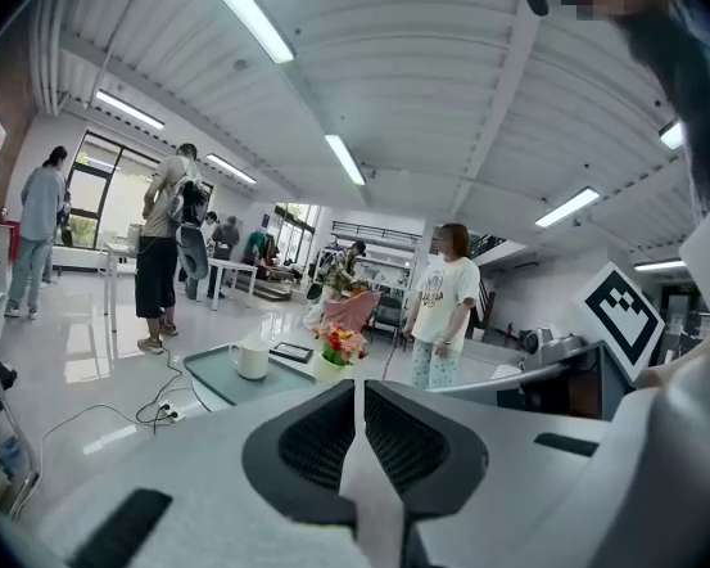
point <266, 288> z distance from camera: 4.51 m
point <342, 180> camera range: 3.63 m
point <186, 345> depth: 1.53 m
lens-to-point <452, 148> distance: 2.00 m
